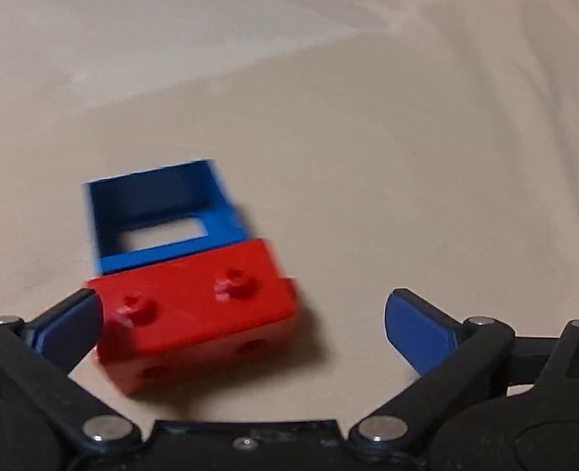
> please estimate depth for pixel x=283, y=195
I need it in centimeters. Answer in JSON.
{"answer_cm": 25.9}
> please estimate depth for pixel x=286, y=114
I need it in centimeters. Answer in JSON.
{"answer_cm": 30.9}
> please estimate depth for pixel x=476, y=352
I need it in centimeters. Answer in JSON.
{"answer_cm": 8.1}
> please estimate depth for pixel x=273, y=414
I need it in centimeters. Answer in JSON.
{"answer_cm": 18.0}
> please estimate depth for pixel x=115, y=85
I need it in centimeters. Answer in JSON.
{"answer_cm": 31.9}
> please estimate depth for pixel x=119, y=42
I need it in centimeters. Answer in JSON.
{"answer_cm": 37.2}
